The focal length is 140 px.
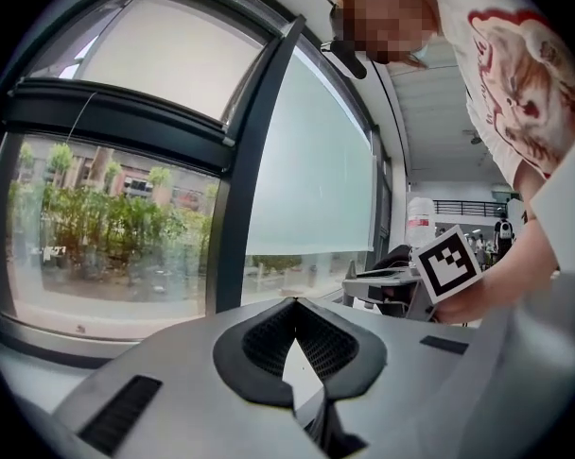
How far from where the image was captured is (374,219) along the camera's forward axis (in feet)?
5.154

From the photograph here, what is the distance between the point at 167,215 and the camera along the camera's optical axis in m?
0.355

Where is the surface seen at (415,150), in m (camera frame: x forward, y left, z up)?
(2.148, -2.747, 1.708)

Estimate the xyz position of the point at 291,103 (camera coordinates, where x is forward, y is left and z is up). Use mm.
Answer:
(606, -15, 674)

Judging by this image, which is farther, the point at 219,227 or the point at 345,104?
the point at 345,104

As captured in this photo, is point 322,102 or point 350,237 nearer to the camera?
point 322,102

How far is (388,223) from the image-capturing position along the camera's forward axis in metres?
2.151

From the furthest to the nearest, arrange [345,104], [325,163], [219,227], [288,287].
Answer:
[345,104] > [325,163] > [288,287] > [219,227]

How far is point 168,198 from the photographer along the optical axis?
1.152 ft

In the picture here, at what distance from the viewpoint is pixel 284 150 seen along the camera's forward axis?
2.014 ft

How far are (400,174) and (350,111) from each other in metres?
1.796

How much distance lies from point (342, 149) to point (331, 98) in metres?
0.448

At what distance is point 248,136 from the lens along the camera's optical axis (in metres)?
0.377

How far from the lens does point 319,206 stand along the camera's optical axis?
32.69 inches

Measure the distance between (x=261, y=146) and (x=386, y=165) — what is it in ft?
9.671

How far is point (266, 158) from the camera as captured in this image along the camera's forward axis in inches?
21.80

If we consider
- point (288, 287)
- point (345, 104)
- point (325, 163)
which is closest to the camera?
point (288, 287)

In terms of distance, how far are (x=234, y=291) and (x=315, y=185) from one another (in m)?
0.678

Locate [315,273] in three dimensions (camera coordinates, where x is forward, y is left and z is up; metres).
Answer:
(0.894, -0.180, -0.288)

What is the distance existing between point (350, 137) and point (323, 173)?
0.652m

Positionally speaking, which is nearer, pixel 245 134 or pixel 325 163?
pixel 245 134

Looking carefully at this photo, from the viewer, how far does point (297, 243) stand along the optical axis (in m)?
0.730

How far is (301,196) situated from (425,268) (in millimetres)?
629
